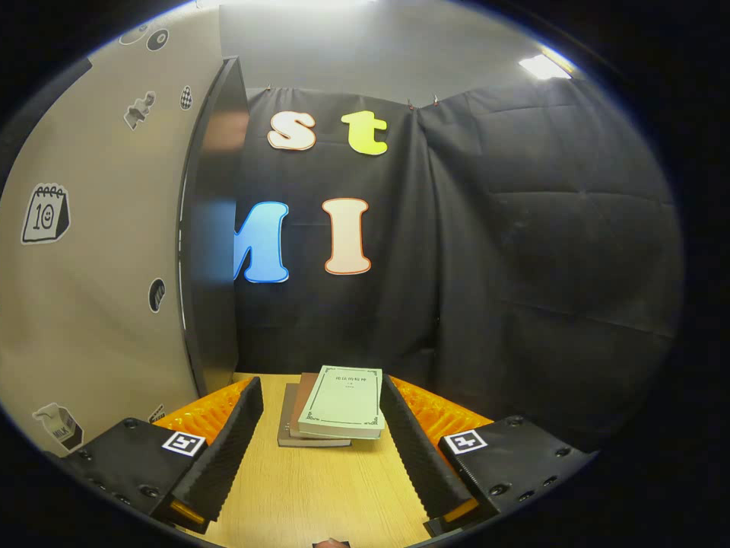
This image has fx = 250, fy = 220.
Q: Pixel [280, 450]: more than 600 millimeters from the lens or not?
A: No
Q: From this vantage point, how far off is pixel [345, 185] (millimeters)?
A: Approx. 841 millimeters
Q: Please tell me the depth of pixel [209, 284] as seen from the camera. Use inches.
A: Approx. 14.6 inches
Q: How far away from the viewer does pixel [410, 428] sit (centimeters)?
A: Approx. 8.6 centimeters
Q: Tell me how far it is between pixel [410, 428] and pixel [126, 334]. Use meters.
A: Approx. 0.261 meters
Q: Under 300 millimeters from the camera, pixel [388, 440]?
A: No
